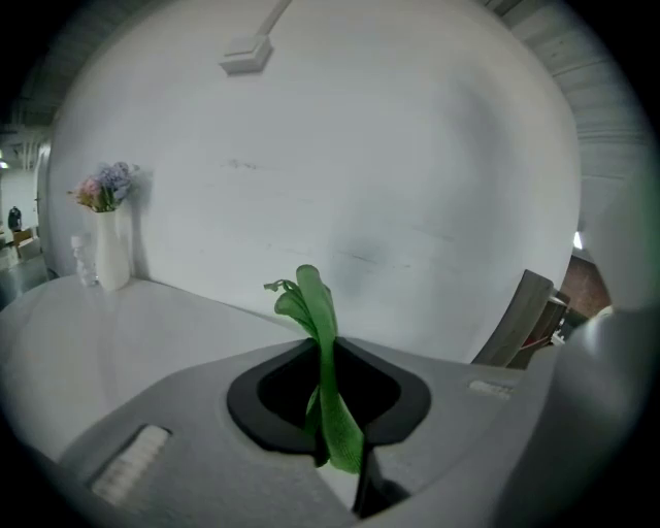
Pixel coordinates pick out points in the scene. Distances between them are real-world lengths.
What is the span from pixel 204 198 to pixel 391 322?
517 mm

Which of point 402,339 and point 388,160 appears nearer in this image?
point 388,160

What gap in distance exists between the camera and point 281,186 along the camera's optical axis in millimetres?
267

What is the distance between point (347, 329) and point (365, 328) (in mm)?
47

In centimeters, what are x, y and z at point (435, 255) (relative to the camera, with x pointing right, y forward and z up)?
(24.9, 31.8, 1.5)

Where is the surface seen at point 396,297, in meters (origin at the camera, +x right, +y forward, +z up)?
(0.162, 0.345, -0.085)

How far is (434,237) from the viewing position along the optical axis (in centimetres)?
30.6

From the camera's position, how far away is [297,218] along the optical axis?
0.286 meters

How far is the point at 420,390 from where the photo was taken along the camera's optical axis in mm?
47

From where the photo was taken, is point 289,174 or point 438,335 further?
point 438,335

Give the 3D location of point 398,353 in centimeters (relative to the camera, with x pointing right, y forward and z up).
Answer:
(21.0, 39.9, -27.1)

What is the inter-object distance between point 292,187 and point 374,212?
16.3 centimetres

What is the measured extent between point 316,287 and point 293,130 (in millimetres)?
294

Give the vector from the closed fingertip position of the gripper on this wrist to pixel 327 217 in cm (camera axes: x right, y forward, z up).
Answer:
(-0.8, 17.7, 13.8)

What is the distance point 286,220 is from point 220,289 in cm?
22.9

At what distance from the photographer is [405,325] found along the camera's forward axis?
37.3cm

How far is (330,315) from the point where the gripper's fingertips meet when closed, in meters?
0.015

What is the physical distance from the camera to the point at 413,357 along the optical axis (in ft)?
1.345

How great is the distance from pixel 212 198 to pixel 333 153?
255 mm

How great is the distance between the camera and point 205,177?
0.250 m

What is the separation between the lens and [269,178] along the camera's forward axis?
26.1 cm

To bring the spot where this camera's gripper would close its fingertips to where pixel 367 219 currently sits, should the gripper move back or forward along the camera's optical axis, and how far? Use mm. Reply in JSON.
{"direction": "forward", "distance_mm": 181}

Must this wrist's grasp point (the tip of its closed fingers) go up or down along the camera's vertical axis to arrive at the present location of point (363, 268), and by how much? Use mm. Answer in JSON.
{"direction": "up", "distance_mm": 39}

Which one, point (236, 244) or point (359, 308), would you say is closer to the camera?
point (236, 244)

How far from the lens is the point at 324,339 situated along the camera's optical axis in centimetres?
10.2
